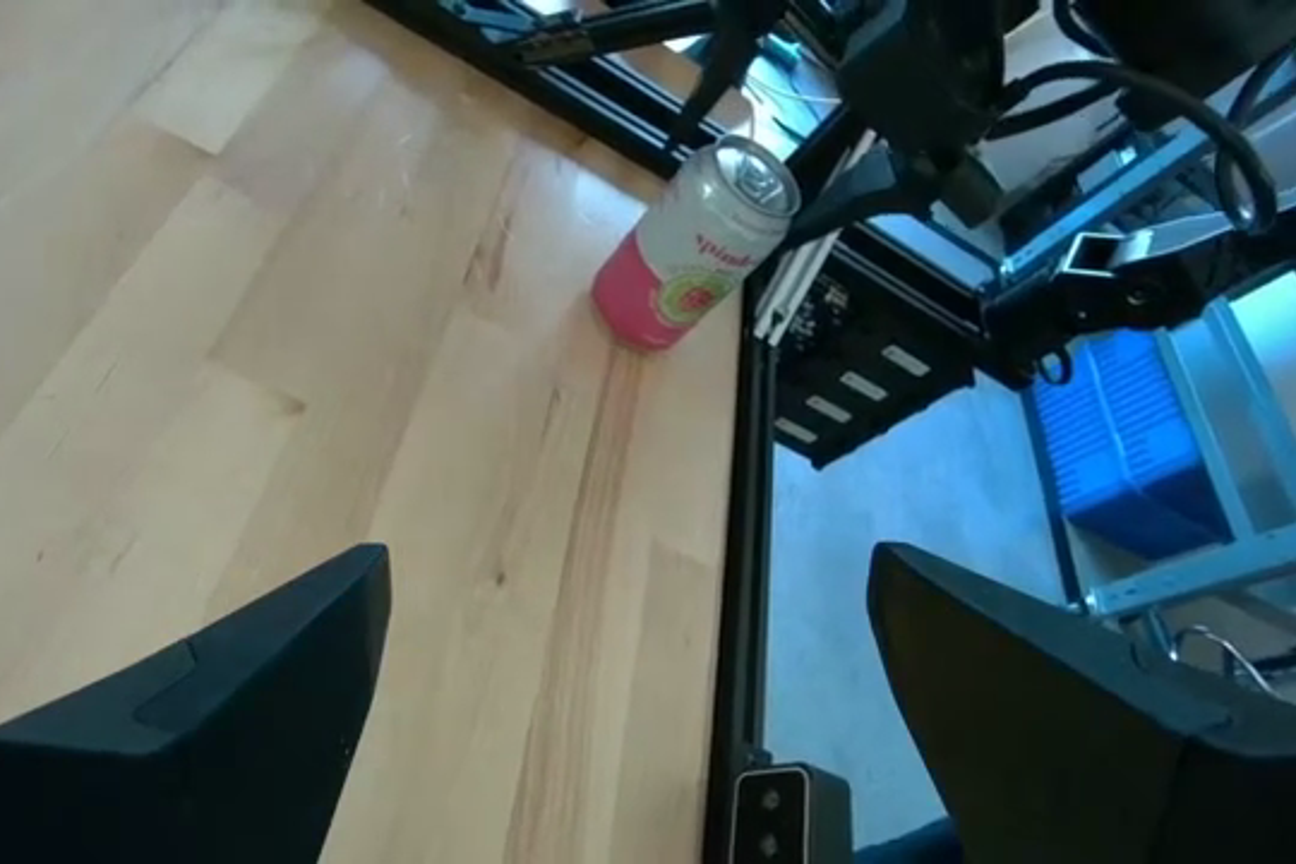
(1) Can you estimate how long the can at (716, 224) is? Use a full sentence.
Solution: End to end, the can at (716, 224) spans about 12.8cm.
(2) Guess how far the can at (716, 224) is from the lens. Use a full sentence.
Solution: Relative to the camera, the can at (716, 224) sits at a depth of 40.3cm.
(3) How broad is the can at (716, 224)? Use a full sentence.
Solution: Edge to edge, the can at (716, 224) spans 6.3cm.
